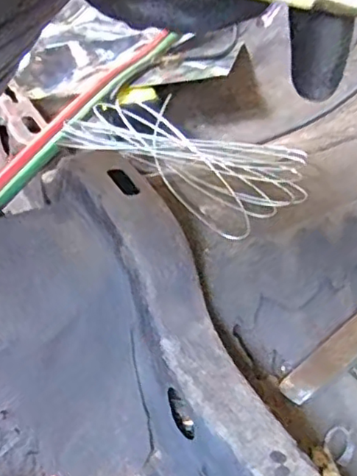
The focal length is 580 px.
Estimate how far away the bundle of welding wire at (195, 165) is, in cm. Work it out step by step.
Edges: (79, 118), (295, 205)
True size: about 20.6 cm
Size in the image = sqrt((295 - 79)^2 + (205 - 118)^2) = 233 px
Distance from the camera = focal length * true size / size in the image = 580 * 20.6 / 233 = 51.3 cm
